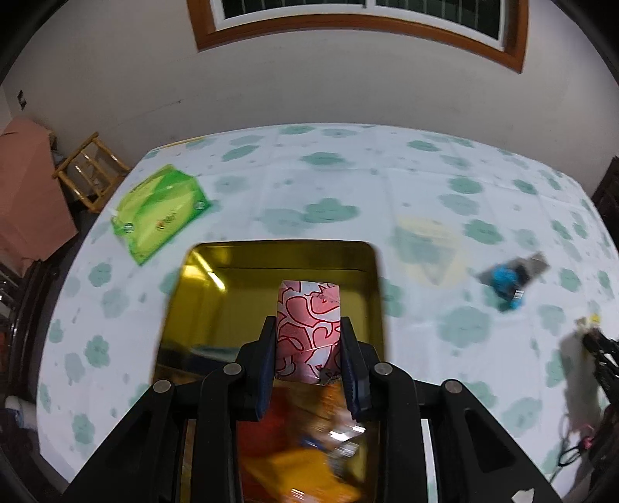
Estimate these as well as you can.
The surface at (365, 249) or the surface at (290, 173), farther from camera?
=> surface at (290, 173)
what depth is the surface at (357, 288) at
(Unit: mm) Just the number.
=> 229
What's the camera depth reading for the surface at (437, 337)? (Unit: mm) Just the number.
=> 194
In this picture, how far from the camera is the surface at (292, 333)? (Unit: mm) Just the number.
=> 106
From the camera, how far is the surface at (469, 132)? (Unit: mm) Just the number.
=> 886
